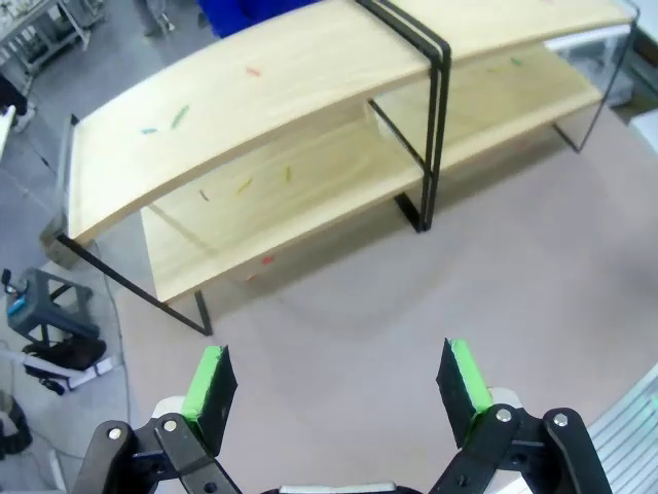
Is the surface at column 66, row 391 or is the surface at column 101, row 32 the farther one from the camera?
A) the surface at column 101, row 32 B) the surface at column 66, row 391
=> A
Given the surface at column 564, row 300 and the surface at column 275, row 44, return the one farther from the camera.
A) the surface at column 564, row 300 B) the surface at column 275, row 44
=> A
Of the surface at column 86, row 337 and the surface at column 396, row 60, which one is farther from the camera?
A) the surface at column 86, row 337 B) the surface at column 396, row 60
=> A
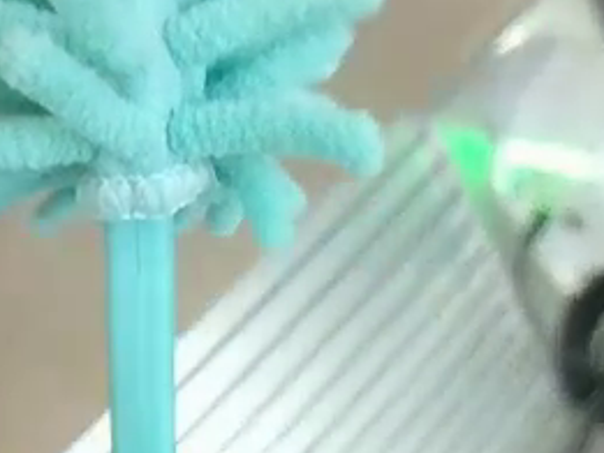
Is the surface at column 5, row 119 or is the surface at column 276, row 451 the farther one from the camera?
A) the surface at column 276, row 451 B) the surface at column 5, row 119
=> A
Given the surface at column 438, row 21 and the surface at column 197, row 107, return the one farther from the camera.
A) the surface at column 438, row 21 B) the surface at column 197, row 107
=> A
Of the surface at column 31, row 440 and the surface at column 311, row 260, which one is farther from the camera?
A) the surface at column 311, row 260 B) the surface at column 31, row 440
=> A
